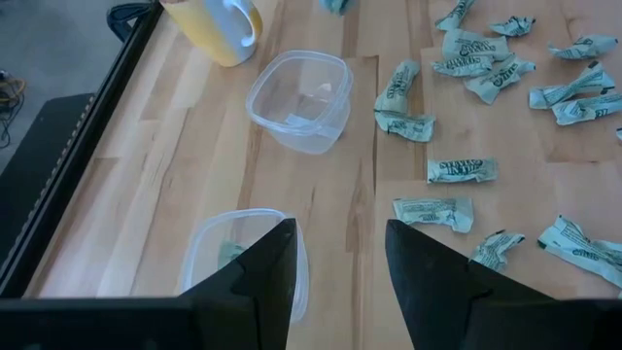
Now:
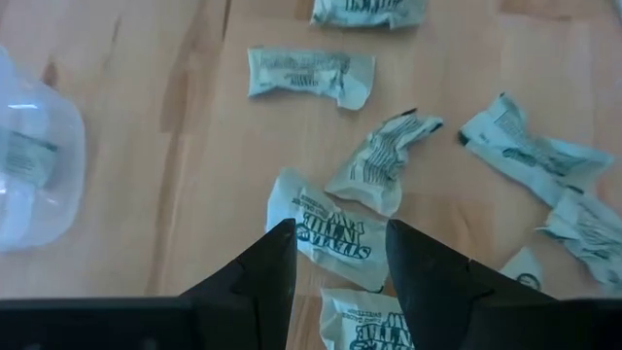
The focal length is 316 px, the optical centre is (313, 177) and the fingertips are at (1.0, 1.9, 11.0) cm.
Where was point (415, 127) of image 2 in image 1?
[507, 241]
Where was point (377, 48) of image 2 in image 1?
[471, 193]
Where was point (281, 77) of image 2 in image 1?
[416, 216]
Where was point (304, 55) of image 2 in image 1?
[428, 203]
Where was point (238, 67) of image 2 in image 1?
[387, 212]
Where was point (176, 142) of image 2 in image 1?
[356, 258]
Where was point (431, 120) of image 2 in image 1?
[517, 235]
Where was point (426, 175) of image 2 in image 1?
[523, 270]
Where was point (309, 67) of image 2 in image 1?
[432, 209]
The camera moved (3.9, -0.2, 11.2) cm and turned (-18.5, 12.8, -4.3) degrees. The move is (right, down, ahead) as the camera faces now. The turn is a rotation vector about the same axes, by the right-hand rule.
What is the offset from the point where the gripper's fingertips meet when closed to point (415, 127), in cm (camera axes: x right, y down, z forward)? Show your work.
In image 1: (507, 241)
Lens distortion: small, but the parallax is too slight for a reliable depth
Depth by eye ~ 13.2 cm
Right of the camera = (x - centre x) * depth / focal length = (415 - 313) * 13.2 / 316 = 4.3 cm
Down from the camera = (y - centre y) * depth / focal length = (127 - 177) * 13.2 / 316 = -2.1 cm
Offset = (right, down, depth) - fingertips = (4.3, -2.1, 13.2) - (1.0, 1.9, 11.0) = (3.3, -4.0, 2.2) cm
Between the fingers? no
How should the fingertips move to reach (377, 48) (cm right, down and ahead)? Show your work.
In image 1: (471, 193)
Lens distortion: small
Corrected for the turn = (471, 193) rotated by (18.5, -12.8, 4.3) degrees = (396, 100)
Shift in y = 100 - 48 = 52 px
Pixels from centre = 100 - 177 = -77 px
Depth = (focal length * move down - pixels from centre * move ahead) / shift = (316 * (-0.2) - (-77) * 11.2) / 52 = (-63.2 - (-862.4)) / 52 = 799.2 / 52 = 15.4 cm
Right of the camera = (x - centre x) * depth / focal length = (377 - 313) * 15.4 / 316 = 3.1 cm
Down from the camera = (y - centre y) * depth / focal length = (48 - 177) * 15.4 / 316 = -6.3 cm
Offset = (right, down, depth) - fingertips = (3.1, -6.3, 15.4) - (1.0, 1.9, 11.0) = (2.1, -8.2, 4.4) cm
Between the fingers? no
